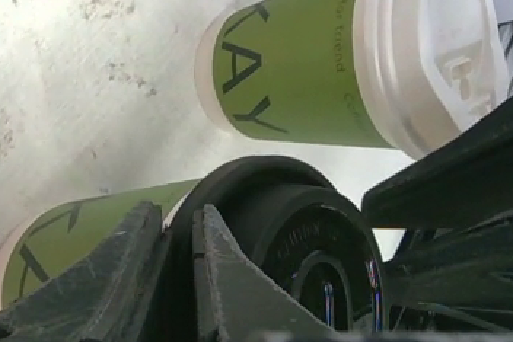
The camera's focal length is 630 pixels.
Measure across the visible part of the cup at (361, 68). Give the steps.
True size: about 12.7 cm
Edge pixels: (227, 129), (493, 10)
Size in the image = sqrt((493 - 227)^2 + (129 - 10)^2) = 291 px
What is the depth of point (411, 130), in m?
0.232
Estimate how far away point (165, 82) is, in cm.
29.4
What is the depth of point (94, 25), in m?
0.267
